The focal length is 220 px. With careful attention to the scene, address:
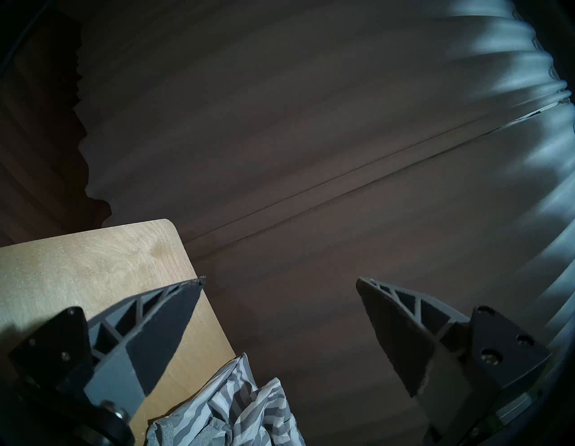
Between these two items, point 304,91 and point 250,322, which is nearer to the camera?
point 304,91

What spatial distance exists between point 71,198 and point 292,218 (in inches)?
40.97

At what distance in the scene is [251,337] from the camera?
937 mm

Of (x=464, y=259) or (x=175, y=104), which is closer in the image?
(x=464, y=259)

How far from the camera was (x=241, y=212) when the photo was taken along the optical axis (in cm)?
88.1

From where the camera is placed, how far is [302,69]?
2.634ft

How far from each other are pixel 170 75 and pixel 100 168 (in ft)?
1.825

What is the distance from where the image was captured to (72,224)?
834mm

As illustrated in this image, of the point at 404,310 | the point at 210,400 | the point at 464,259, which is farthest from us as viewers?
the point at 464,259

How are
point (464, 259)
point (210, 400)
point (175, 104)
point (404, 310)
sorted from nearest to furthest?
point (404, 310)
point (210, 400)
point (464, 259)
point (175, 104)

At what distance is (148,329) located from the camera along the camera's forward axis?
6.7 cm

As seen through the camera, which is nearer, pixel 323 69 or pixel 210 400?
pixel 210 400

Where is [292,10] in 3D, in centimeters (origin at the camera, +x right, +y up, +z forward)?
(3.6, 89.4, 78.2)

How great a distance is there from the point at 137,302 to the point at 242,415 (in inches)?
11.28

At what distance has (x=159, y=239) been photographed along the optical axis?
11.76 inches

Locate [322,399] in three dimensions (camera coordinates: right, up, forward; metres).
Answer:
(0.179, -0.816, 0.903)

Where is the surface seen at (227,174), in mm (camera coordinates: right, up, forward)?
(-226, 190, 870)

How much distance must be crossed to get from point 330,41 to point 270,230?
2.635ft

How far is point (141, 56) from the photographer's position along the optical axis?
0.865 metres

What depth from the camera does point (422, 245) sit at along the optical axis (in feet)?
2.608

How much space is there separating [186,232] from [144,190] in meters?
0.278

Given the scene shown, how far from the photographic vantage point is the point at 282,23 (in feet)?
2.597
